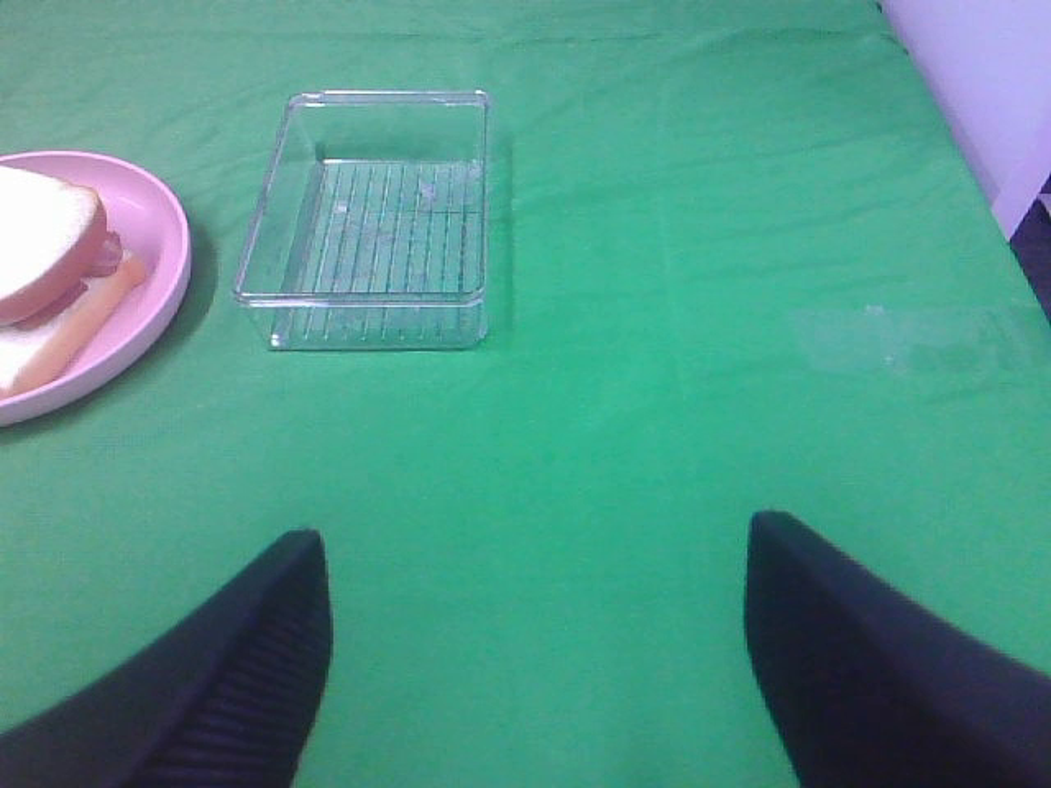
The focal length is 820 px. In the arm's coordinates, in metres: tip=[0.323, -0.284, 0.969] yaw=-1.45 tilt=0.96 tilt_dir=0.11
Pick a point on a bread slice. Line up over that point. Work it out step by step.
Bread slice: pixel (53, 220)
Going straight down, the gripper lands: below the image
Gap right in the image ~ -0.245 m
Gap up in the image ~ 0.278 m
Image right, in the arm's axes = (cos(yaw), sin(yaw)) = (cos(-1.45), sin(-1.45)) = (0.121, -0.993)
Image up, in the arm's axes = (-sin(yaw), cos(yaw)) = (0.993, 0.121)
Move = gap right * image right + gap up * image up = -0.245 * (0.121, -0.993) + 0.278 * (0.993, 0.121) = (0.246, 0.277) m
New position = tip + move = (0.323, -0.284) + (0.246, 0.277) = (0.569, -0.007) m
Distance to move = sqrt(0.246**2 + 0.277**2) = 0.370 m
Lined up before moving (within 0.02 m)? 0.370 >= 0.02, so no
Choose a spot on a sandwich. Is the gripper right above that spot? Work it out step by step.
Sandwich: pixel (68, 271)
Going straight down, the gripper lands: below the image
Gap right in the image ~ -0.232 m
Gap up in the image ~ 0.248 m
Image right, in the arm's axes = (cos(yaw), sin(yaw)) = (cos(-1.45), sin(-1.45)) = (0.121, -0.993)
Image up, in the arm's axes = (-sin(yaw), cos(yaw)) = (0.993, 0.121)
Move = gap right * image right + gap up * image up = -0.232 * (0.121, -0.993) + 0.248 * (0.993, 0.121) = (0.218, 0.260) m
New position = tip + move = (0.323, -0.284) + (0.218, 0.260) = (0.541, -0.024) m
Distance to move = sqrt(0.218**2 + 0.260**2) = 0.339 m
Lined up (within 0.02 m)? 0.339 >= 0.02, so no
